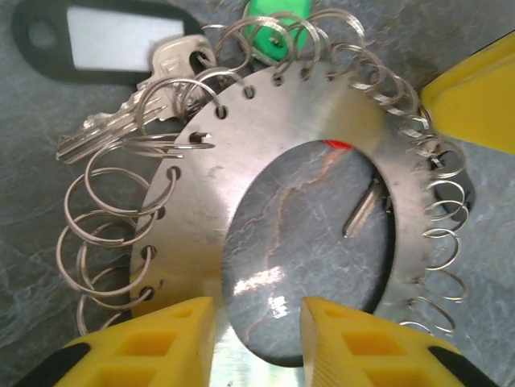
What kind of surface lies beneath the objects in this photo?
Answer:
The objects lie on a dark grey, stone-like surface with lighter veins.
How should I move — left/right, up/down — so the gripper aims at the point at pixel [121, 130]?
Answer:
Left 3.8cm, up 5.0cm.
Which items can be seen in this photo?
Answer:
A metal plate with a large central opening, many wire rings, keys, a black tag with a white label, a green item, a red item and yellow gripper parts are visible.
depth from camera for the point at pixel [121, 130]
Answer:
Approximately 8.8cm.
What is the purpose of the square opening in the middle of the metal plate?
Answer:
The opening in the middle of the metal plate is rounded rather than square, and its purpose is not evident from the photo.
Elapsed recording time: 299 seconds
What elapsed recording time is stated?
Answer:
299 seconds
